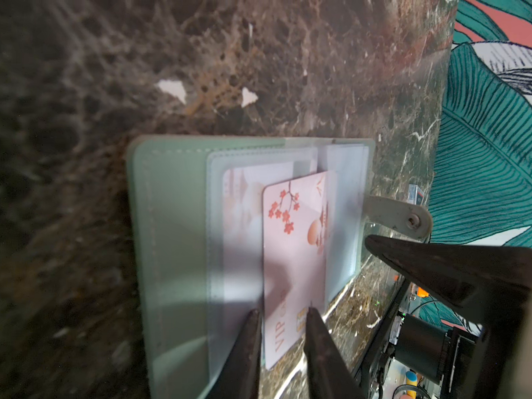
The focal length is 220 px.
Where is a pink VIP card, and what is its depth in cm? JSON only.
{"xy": [293, 242], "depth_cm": 10.7}
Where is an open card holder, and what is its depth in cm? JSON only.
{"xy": [169, 224], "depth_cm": 6.4}
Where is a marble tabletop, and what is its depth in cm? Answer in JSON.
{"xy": [280, 69], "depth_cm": 9.6}
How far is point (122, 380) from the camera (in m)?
0.067
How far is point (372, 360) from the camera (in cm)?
26.7
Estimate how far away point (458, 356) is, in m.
0.269
